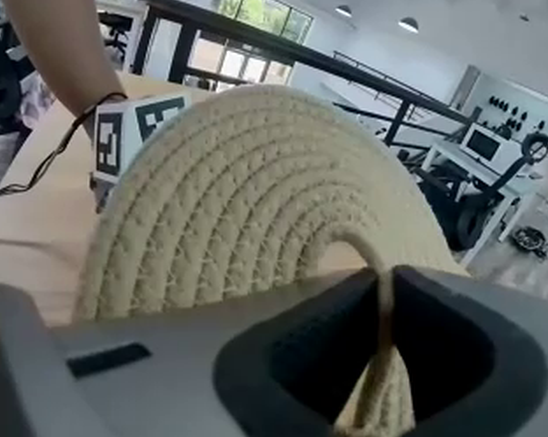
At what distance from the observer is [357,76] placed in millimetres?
1226

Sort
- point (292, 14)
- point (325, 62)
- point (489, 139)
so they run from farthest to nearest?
point (292, 14) > point (489, 139) > point (325, 62)

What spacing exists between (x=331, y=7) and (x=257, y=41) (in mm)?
5989

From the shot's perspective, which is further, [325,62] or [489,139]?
[489,139]

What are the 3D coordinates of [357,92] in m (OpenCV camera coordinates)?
(1.804, -2.923, 5.508)

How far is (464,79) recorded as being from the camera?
4083 millimetres

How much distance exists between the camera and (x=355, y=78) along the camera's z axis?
1227mm

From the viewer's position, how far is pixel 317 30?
5462 mm

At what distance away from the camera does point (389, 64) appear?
493.6 cm

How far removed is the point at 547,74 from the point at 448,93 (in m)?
2.204

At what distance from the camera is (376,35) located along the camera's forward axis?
4.845 metres

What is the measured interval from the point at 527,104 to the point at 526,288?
4.667 m

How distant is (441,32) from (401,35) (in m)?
0.967

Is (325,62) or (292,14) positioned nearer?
(325,62)

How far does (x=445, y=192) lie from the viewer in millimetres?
1188

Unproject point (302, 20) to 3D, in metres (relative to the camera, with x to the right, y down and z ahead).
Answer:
(0.352, -4.761, 5.423)

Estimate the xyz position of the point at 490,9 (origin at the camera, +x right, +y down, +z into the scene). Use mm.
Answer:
(4295, -4356, 3091)

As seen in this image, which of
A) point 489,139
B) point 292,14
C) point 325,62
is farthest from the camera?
point 292,14

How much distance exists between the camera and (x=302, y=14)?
211.11 inches

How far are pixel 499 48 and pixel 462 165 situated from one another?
4.754 meters

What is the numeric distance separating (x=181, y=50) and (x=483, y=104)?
6.135 m

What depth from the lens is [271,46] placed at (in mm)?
1002
